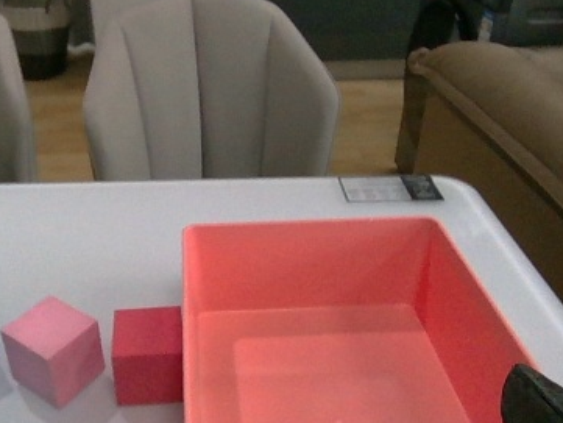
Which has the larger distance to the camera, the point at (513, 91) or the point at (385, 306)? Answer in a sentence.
My answer is the point at (513, 91).
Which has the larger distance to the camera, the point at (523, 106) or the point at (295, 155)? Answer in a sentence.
My answer is the point at (523, 106).
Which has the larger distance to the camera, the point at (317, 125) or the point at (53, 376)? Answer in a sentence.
My answer is the point at (317, 125).
